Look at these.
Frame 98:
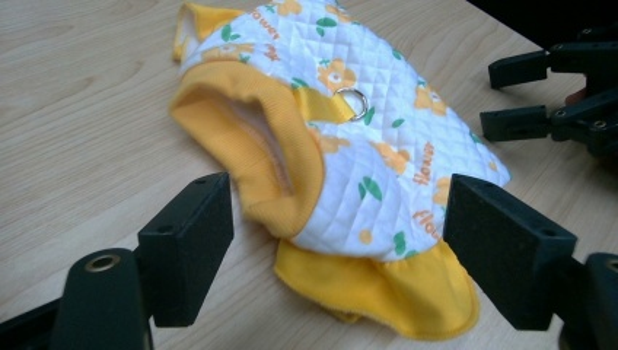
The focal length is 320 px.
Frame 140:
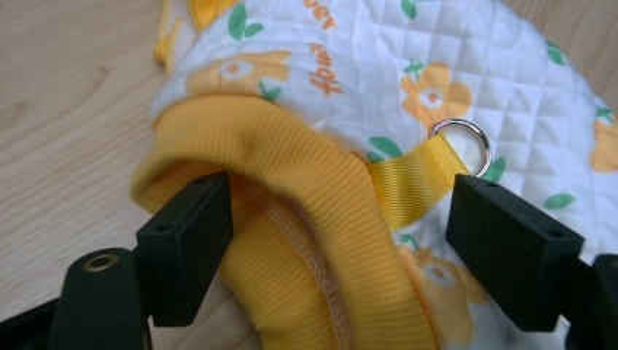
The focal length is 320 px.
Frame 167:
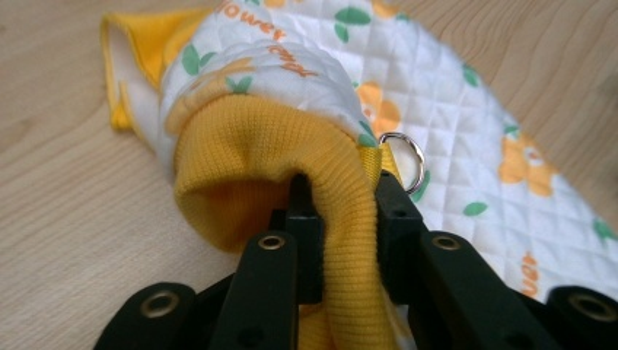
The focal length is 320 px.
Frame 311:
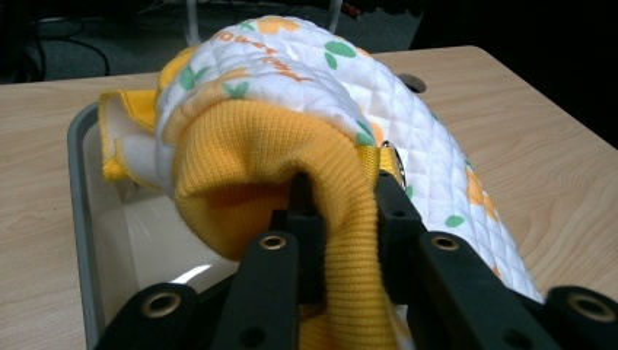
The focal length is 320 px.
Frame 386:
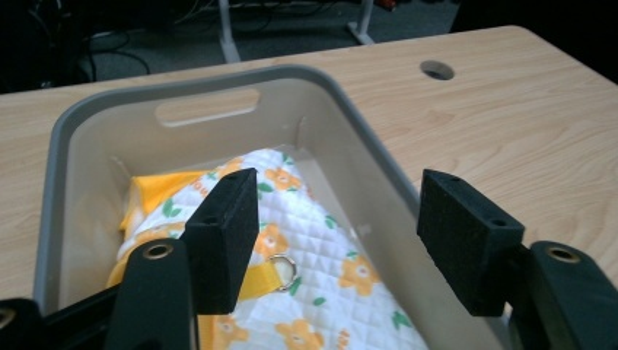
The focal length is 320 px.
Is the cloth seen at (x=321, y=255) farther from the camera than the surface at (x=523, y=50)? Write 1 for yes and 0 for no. 0
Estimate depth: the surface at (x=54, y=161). 0.18 meters
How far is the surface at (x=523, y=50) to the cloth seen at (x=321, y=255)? 0.51 meters
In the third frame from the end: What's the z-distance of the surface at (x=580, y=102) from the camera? 0.18 meters
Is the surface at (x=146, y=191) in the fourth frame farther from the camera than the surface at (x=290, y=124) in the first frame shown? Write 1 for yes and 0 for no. 1
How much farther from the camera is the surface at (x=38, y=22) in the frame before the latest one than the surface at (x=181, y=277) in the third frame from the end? 1.28 meters
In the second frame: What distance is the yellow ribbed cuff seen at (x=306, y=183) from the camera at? 0.08 meters
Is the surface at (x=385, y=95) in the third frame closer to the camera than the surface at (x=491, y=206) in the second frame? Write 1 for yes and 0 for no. 0
